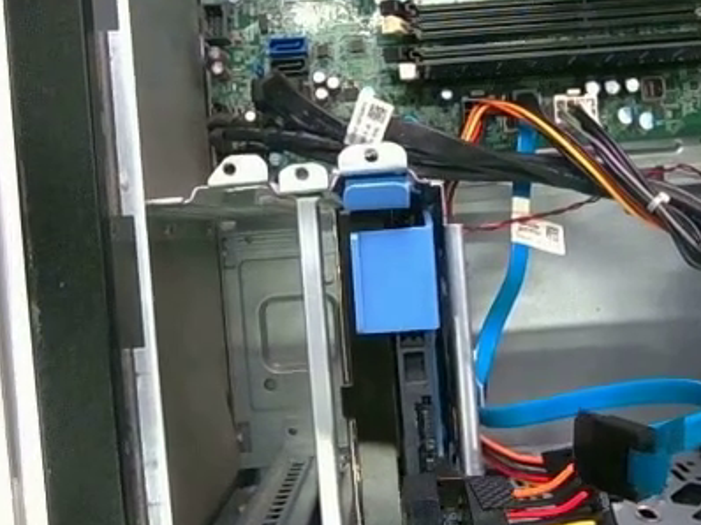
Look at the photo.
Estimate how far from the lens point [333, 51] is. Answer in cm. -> 31.6 cm.
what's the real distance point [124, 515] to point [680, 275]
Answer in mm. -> Somewhere around 269 mm.
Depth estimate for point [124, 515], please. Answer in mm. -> Around 169 mm.
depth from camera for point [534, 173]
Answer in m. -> Looks like 0.263 m.
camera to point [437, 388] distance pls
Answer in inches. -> Roughly 7.3 in.
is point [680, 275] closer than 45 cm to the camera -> Yep
